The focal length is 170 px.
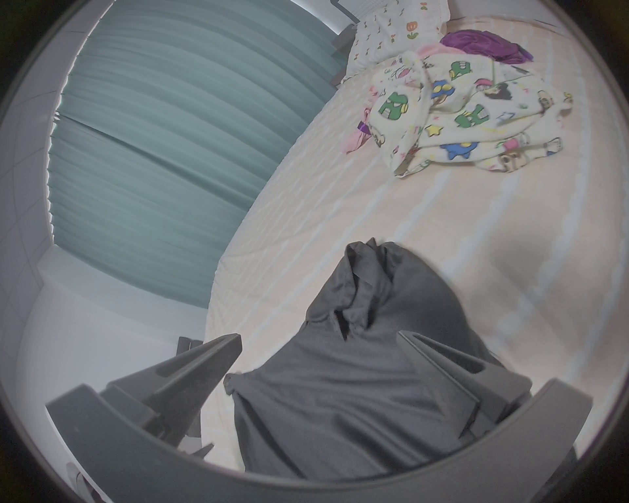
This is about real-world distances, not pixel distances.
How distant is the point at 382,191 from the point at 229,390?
582 mm

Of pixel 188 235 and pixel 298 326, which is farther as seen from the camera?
pixel 188 235

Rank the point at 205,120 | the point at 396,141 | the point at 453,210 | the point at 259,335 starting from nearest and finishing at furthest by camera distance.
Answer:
the point at 453,210
the point at 396,141
the point at 259,335
the point at 205,120

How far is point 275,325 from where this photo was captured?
33.6cm

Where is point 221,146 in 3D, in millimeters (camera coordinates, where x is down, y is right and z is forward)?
(-809, -710, 1081)

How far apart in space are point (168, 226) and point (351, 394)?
1.880 m

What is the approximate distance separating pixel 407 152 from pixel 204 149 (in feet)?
4.758

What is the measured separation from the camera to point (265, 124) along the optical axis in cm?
108.4

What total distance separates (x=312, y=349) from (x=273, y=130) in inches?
56.77

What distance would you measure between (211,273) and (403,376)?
83.76 inches

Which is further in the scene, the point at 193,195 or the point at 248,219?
the point at 193,195

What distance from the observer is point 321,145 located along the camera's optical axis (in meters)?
0.549

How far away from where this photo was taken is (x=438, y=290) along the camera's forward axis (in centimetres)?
13.6

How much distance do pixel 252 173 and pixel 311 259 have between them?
1.272 m

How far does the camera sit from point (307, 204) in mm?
440

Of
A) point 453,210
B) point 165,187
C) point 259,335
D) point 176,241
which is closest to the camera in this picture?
point 453,210

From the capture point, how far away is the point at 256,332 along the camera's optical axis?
38.3 cm

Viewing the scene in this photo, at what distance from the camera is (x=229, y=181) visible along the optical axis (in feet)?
4.174

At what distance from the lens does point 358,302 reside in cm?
19.9

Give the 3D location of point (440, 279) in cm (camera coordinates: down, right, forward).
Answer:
(2.7, 11.9, 13.8)

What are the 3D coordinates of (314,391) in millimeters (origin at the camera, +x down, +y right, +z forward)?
(195, 0, 195)

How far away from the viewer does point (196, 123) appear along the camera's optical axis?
908 mm

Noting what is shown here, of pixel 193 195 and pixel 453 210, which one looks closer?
pixel 453 210
